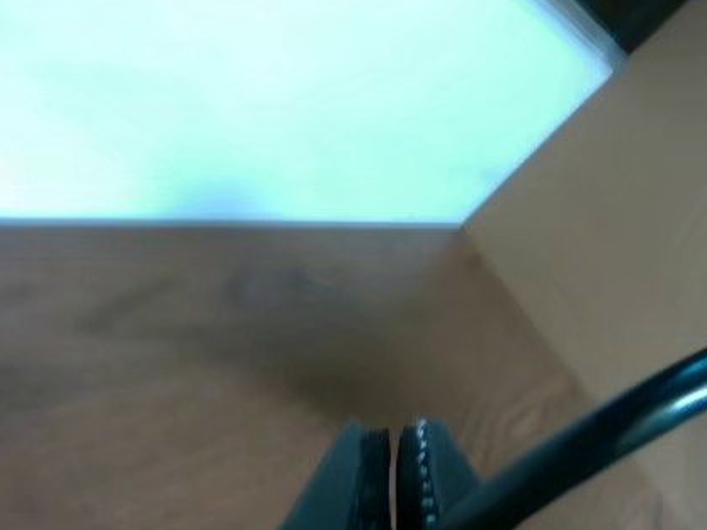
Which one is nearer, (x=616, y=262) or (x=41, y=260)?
(x=41, y=260)

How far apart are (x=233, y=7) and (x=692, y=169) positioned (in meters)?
0.673

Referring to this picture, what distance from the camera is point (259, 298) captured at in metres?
0.563

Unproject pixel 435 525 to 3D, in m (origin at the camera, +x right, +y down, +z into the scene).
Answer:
(0.009, 0.030, 0.062)

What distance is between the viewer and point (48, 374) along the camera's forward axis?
1.270ft

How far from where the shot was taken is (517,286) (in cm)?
93.7

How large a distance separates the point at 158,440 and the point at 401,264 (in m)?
0.452

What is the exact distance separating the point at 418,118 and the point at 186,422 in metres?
0.422

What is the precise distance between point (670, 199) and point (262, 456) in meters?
0.676

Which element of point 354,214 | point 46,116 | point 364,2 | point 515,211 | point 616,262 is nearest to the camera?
point 46,116

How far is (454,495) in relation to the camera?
0.068 metres

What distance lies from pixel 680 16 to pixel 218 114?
0.678 metres

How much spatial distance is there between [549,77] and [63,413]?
68.5 cm

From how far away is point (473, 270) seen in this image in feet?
2.995

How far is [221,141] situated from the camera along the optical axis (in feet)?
1.663

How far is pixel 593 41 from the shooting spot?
2.400ft

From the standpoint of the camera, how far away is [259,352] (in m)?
0.514

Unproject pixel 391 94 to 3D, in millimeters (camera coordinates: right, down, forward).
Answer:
(42, -182, 585)

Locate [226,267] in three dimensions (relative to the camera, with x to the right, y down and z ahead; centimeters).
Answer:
(-12.5, 0.2, 56.1)

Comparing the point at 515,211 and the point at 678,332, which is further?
the point at 515,211

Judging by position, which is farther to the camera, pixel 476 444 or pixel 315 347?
pixel 476 444

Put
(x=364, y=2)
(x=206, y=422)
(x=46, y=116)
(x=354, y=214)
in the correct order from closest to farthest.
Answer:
(x=46, y=116), (x=206, y=422), (x=364, y=2), (x=354, y=214)

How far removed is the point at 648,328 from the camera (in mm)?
808
